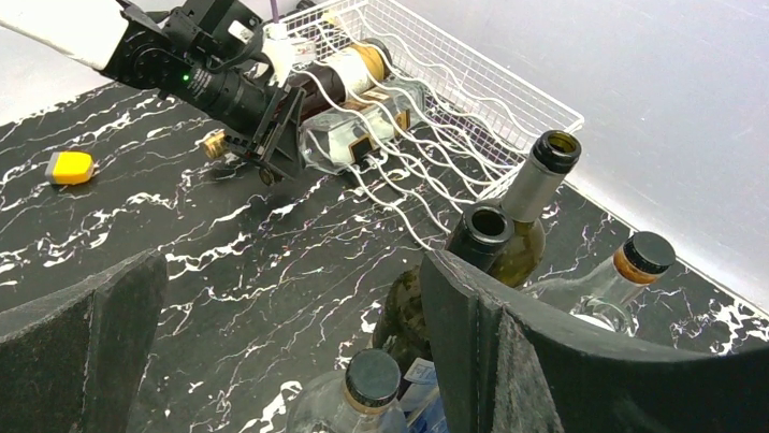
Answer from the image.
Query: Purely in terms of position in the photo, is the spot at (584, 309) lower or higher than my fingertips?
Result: lower
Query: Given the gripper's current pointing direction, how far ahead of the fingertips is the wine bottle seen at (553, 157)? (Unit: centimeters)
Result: 13.1cm
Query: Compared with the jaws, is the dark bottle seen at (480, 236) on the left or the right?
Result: right
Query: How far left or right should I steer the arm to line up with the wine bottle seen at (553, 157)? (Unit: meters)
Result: right 0.161m
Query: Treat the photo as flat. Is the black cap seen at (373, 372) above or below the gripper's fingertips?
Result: below
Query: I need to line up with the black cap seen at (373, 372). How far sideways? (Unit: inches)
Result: right 1.4in
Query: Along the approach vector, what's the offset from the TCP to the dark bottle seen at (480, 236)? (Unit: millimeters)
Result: 67mm
